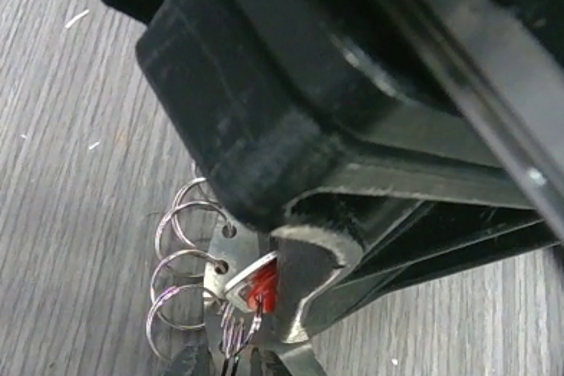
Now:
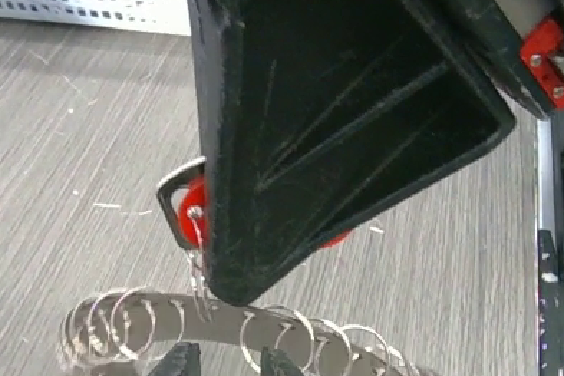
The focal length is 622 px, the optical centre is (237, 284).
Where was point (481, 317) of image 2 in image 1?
hidden
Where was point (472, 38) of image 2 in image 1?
moved
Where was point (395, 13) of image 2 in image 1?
moved
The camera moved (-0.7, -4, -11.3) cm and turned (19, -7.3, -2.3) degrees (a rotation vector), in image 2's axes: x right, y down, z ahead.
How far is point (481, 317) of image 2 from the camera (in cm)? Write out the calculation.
In image 1: hidden, so can't triangulate
Depth: about 34.3 cm
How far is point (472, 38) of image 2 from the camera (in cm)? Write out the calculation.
In image 1: it moved, so can't triangulate
Depth: about 10.7 cm
